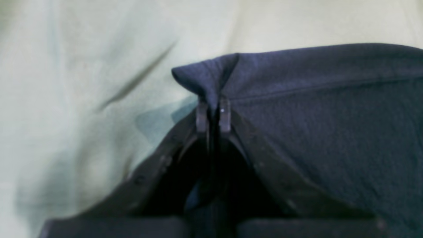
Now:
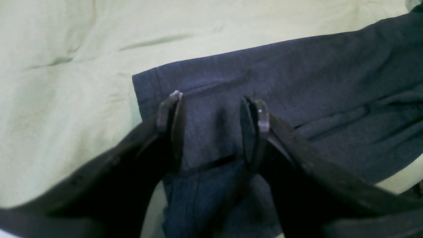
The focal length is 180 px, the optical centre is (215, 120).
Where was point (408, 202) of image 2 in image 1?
on the gripper
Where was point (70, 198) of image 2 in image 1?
on the gripper
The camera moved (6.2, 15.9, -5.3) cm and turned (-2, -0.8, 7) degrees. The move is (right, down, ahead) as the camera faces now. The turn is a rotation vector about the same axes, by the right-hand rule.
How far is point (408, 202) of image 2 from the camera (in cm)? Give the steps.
Same point in image 1: it moves with the camera, so can't triangulate
Estimated depth ~ 4.6 cm
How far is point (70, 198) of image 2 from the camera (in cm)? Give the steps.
Same point in image 1: it moves with the camera, so can't triangulate
Estimated depth ~ 5.0 cm
